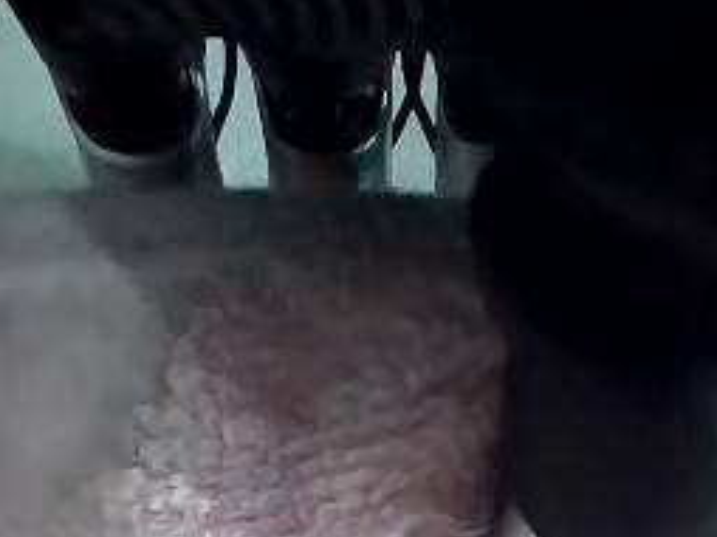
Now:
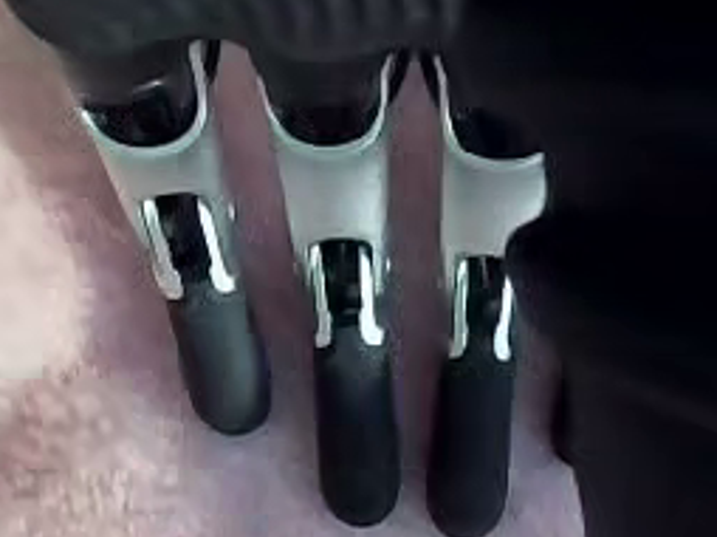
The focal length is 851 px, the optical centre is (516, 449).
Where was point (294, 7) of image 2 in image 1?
on the gripper
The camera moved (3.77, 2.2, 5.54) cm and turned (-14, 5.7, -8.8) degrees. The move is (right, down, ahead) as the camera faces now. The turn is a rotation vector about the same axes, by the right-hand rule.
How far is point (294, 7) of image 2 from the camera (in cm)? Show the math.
Match in image 1: it moves with the camera, so can't triangulate
Depth by eye ≈ 7.7 cm
